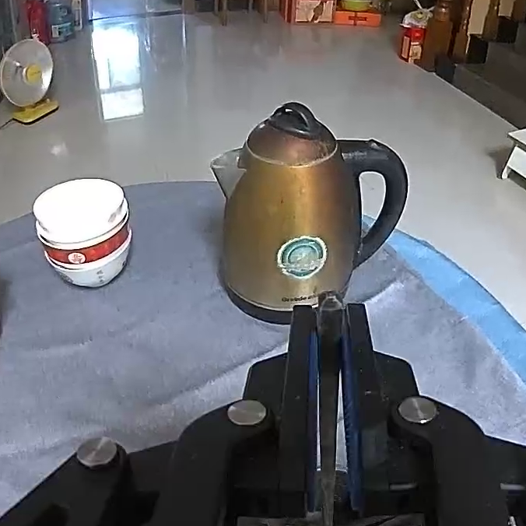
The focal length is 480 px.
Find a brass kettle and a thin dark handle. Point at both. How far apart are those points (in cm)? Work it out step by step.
Brass kettle: pixel (292, 243), depth ≈ 48.3 cm
Thin dark handle: pixel (362, 155), depth ≈ 51.3 cm
Offset across the image ≈ 11.7 cm
Depth offset = 51.3 - 48.3 = 3.0 cm
Total distance = √(offset across the image² + depth offset²) = √(11.7² + 3.0²) = 12.1 cm
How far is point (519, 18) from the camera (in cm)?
308.6
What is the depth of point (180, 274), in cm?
59.4
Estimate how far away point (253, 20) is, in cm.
395.2
